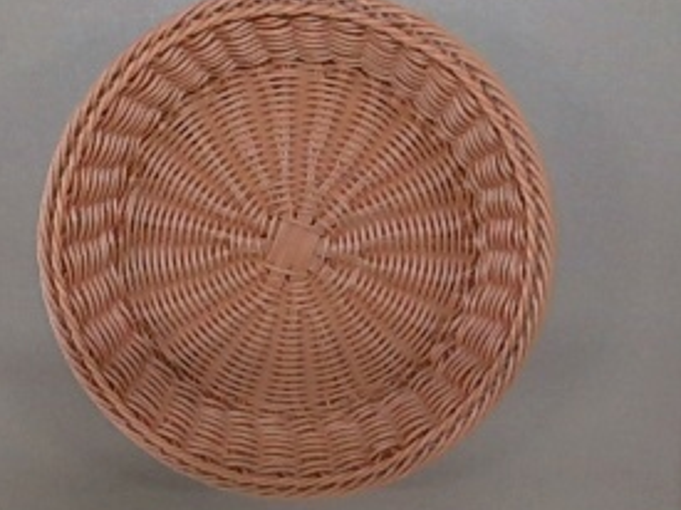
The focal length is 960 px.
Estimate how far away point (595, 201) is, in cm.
59.2
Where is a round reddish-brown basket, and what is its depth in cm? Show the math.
Pixel: (298, 233)
Opposite edges: (115, 422), (478, 60)
Size in pixels = √((478 - 115)² + (422 - 60)²) = 513 px
Actual size ≈ 29.1 cm
Depth = focal length × actual size / size in pixels = 960 × 29.1 / 513 = 54.5 cm
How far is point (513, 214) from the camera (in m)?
0.549
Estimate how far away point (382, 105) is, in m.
0.568
